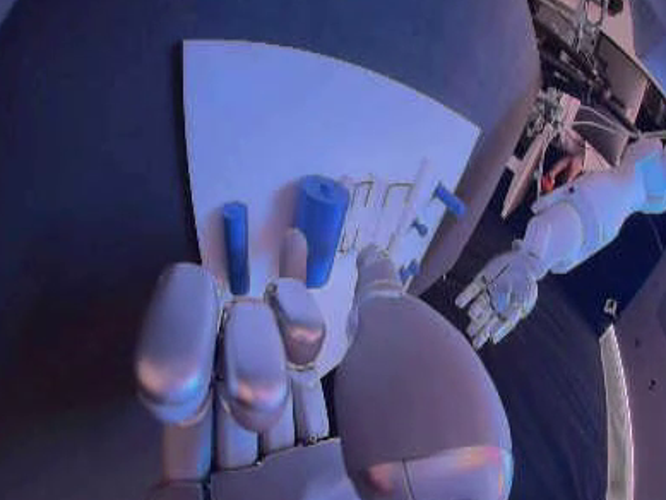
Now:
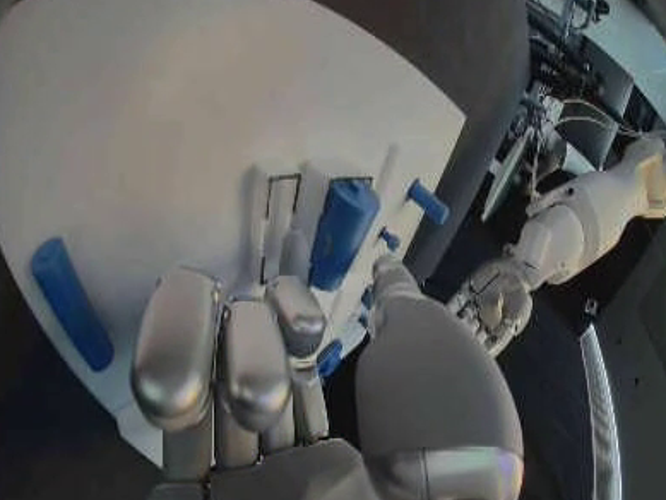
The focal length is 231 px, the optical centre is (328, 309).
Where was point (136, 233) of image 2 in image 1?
[275, 208]
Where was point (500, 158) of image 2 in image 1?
[519, 155]
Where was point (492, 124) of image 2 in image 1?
[505, 130]
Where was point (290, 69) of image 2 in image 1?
[369, 115]
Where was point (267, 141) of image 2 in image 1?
[353, 158]
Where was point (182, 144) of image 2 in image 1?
[310, 157]
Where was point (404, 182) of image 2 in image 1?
[432, 183]
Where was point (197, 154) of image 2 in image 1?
[317, 164]
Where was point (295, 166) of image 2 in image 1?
[365, 175]
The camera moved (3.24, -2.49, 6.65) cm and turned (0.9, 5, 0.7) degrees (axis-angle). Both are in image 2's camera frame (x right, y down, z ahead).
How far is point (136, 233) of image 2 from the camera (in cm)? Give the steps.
Same point in image 1: (275, 208)
Lens distortion: too large to triangulate
Estimated depth ≈ 7.4 cm
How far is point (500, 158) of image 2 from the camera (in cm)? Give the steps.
Same point in image 1: (519, 155)
Lens distortion: too large to triangulate
Estimated depth ≈ 114.7 cm
